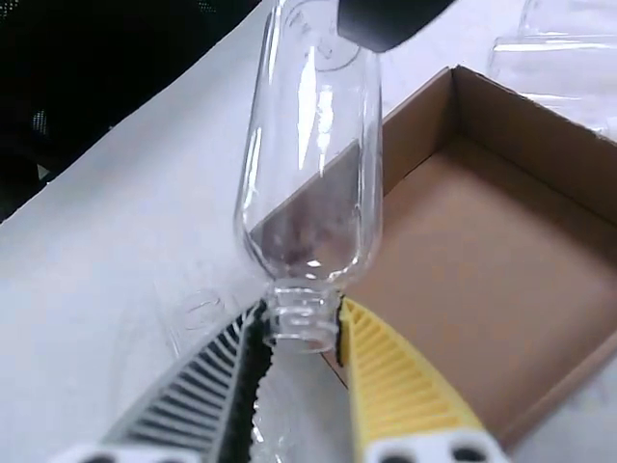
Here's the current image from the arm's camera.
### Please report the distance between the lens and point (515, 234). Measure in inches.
9.9 inches

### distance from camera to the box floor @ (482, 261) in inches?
9.8 inches

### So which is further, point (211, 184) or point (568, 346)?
point (211, 184)

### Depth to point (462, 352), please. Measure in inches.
9.0 inches

